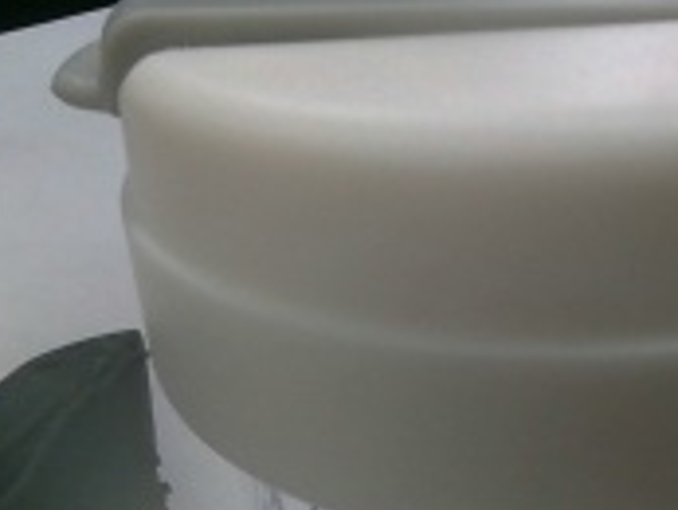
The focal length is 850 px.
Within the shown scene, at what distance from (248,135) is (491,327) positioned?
2.0 centimetres

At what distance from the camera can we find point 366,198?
2.13 inches

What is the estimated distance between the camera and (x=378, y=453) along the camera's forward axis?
0.195ft

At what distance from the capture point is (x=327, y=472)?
0.06 m

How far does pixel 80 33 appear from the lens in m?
0.60

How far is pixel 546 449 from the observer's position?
56 millimetres

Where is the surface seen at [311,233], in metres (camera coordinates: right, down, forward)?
(-0.002, -0.001, 0.057)

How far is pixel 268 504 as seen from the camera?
190 mm

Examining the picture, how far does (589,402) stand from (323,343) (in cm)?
1.8

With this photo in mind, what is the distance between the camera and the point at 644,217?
51 millimetres

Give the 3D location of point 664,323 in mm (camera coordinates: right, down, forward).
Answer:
(21, 4, 53)

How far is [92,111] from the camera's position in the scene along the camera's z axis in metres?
0.45

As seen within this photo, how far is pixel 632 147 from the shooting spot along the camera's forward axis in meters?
0.05

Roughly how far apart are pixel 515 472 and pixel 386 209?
0.066 ft

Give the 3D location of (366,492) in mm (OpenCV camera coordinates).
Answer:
(2, 17, 61)
